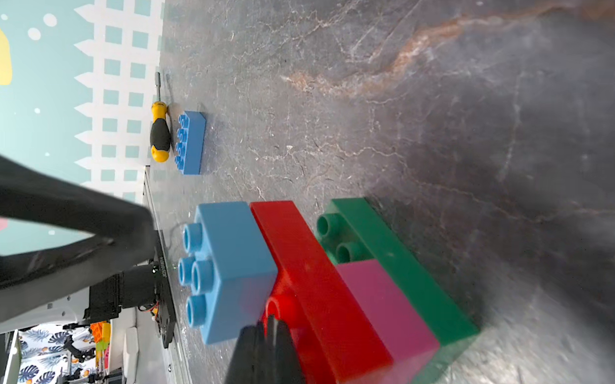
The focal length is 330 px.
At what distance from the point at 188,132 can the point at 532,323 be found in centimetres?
33.4

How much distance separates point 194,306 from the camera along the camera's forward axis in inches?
4.24

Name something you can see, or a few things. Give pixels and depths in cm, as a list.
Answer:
- long blue brick (191, 141): 36.2 cm

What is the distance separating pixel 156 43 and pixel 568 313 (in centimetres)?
74.2

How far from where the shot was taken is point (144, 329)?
2.426 ft

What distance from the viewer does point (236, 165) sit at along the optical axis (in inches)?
11.38

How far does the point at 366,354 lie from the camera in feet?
0.304

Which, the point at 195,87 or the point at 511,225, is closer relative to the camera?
the point at 511,225

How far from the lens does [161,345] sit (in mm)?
567

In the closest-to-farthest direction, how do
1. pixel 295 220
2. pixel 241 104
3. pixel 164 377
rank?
pixel 295 220, pixel 241 104, pixel 164 377

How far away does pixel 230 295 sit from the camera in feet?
0.326

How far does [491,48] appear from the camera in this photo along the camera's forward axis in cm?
11.2

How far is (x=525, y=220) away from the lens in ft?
0.351

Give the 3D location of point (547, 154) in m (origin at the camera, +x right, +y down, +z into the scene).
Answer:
(0.065, -0.010, 0.102)

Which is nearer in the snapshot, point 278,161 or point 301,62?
point 301,62

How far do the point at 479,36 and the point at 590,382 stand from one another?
0.094 metres

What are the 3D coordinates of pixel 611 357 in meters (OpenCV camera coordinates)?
(0.072, 0.037, 0.094)

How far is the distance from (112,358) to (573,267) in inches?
40.32
